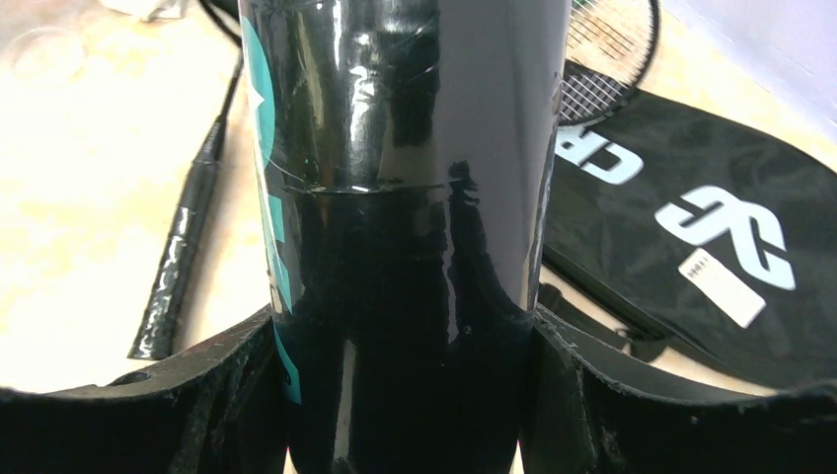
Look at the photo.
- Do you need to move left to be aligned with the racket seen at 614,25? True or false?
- False
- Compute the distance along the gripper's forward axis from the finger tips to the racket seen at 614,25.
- 36.8 centimetres
